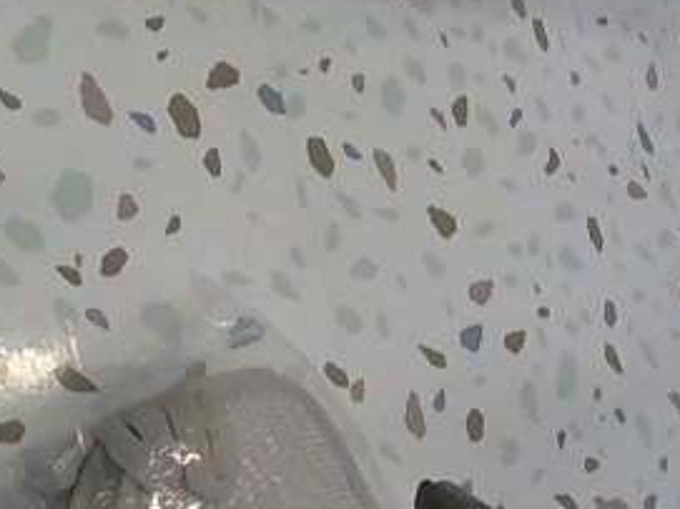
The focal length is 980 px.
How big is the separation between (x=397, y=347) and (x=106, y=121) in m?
0.160

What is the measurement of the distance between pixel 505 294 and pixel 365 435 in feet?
0.417

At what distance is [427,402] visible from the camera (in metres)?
0.434

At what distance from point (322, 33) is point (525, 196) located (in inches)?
5.73

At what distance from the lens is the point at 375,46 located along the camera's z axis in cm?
48.2

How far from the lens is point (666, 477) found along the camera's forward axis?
1.789 feet

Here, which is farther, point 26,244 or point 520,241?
point 520,241

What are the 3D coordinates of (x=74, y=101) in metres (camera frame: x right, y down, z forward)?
(-0.097, -0.056, 0.352)

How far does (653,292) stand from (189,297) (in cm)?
32.9

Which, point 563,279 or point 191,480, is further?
point 563,279

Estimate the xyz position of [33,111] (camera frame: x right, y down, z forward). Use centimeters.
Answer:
(-10.8, -5.1, 33.9)

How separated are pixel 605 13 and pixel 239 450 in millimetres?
459

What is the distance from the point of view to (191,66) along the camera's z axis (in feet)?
1.302

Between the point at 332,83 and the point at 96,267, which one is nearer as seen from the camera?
the point at 96,267

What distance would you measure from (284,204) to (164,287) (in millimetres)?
75

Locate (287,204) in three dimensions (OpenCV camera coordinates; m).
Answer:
(-0.023, -0.020, 0.410)

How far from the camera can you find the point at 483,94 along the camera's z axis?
53.2 centimetres

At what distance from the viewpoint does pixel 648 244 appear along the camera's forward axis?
1.979ft

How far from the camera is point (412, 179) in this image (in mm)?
472

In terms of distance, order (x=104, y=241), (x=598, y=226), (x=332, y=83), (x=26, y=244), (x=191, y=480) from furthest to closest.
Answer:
(x=598, y=226)
(x=332, y=83)
(x=104, y=241)
(x=26, y=244)
(x=191, y=480)

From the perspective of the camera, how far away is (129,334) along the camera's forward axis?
0.338m

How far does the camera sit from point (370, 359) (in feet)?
1.369

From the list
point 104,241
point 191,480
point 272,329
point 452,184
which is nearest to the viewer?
point 191,480
